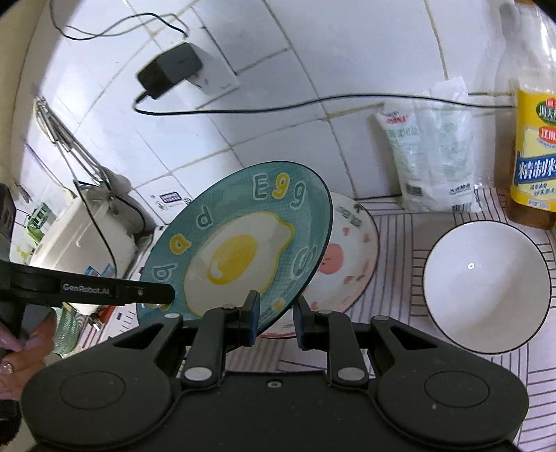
Q1. Pick the nearer of pixel (312,148) and pixel (345,70). Use a full sentence.
A1. When pixel (312,148) and pixel (345,70) are compared by distance to the camera, the closer is pixel (345,70).

Q2. Not the pixel distance, the real one: how far is pixel (334,181) from pixel (198,84) (cm)? Tell me briefly.
A2. The straight-line distance between pixel (334,181) and pixel (198,84) is 22.2 centimeters.

Q3. which one is more distant pixel (238,52) or pixel (334,181)
Use a full sentence.
A3. Of pixel (238,52) and pixel (334,181), the more distant from the viewpoint is pixel (334,181).

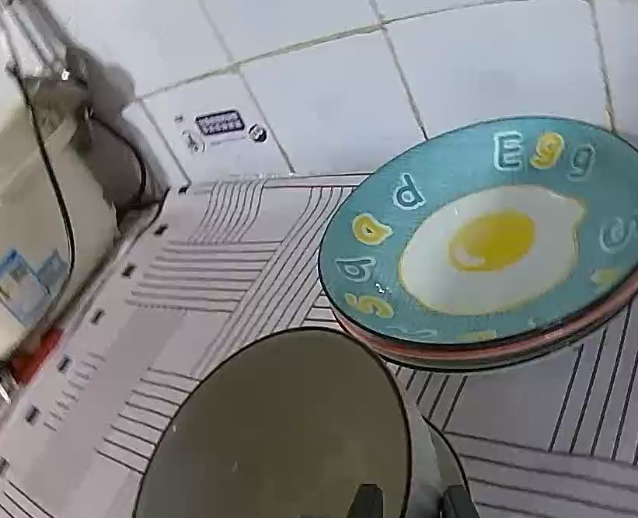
Q4. Pick the nearer of pixel (163,161) and pixel (395,175). Use a full sentence.
A4. When pixel (163,161) and pixel (395,175) are compared by distance to the camera, the closer is pixel (395,175).

Q5. Not the pixel distance, the real one: how far is pixel (5,203) from pixel (262,57) (cm)? Tell me briefly.
A5. The straight-line distance between pixel (5,203) and pixel (262,57) is 27.4 centimeters.

Q6. which one is more distant pixel (303,263) or pixel (5,203)
Use a full sentence.
A6. Of pixel (303,263) and pixel (5,203), the more distant from the viewpoint is pixel (5,203).

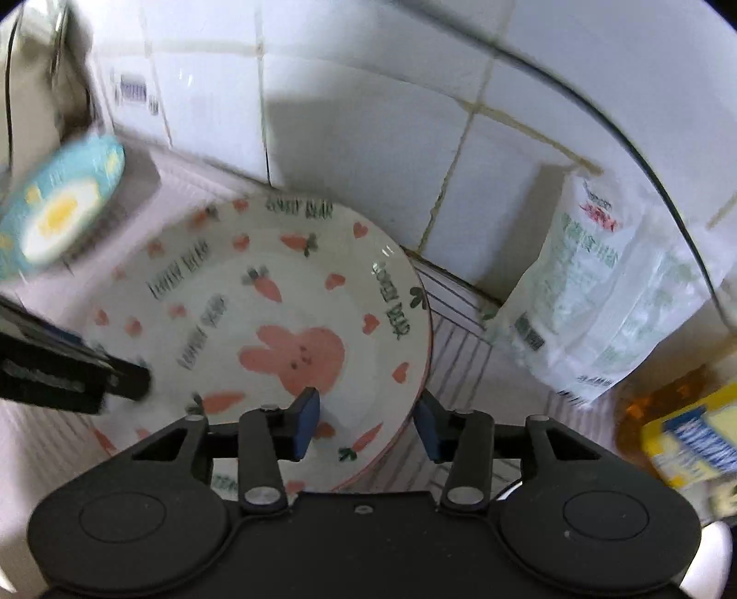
Q7. Pick the nearer of pixel (450,429) and pixel (199,143). Use a full sentence.
A7. When pixel (450,429) and pixel (199,143) are compared by distance to the camera, the closer is pixel (450,429).

Q8. Not the pixel distance, the real one: how far is pixel (478,330) from pixel (496,414) (cm)? Tell me briefly.
A8. The straight-line distance between pixel (478,330) and pixel (496,414) is 5.7 centimeters.

Q9. which one is more distant pixel (605,381) or pixel (478,330)
Use a full sentence.
A9. Of pixel (605,381) and pixel (478,330), the more distant from the viewpoint is pixel (478,330).

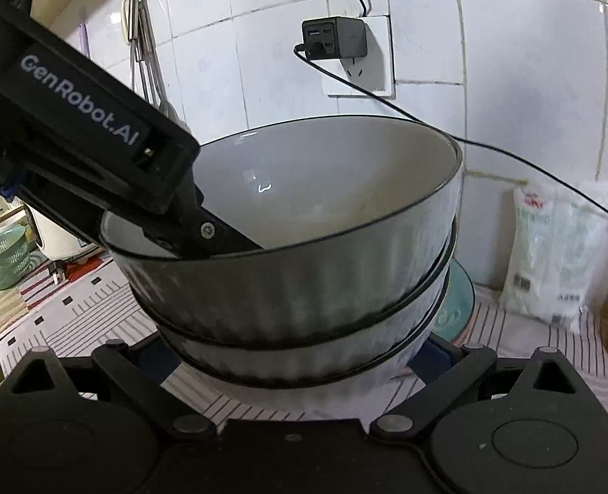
Q10. Pick the nearer of pixel (163,8) and pixel (78,467). Use a full sentence.
A10. When pixel (163,8) and pixel (78,467) are compared by distance to the camera, the closer is pixel (78,467).

Q11. Not the pixel distance, the real one: how far is pixel (163,8) from pixel (536,310) (cm)? Tell me briefly.
A11. The straight-line distance between pixel (163,8) and pixel (536,310) is 67.1 centimeters.

Q12. which one is more distant pixel (456,389) or pixel (378,43)
Use a full sentence.
A12. Of pixel (456,389) and pixel (378,43), the more distant from the viewpoint is pixel (378,43).

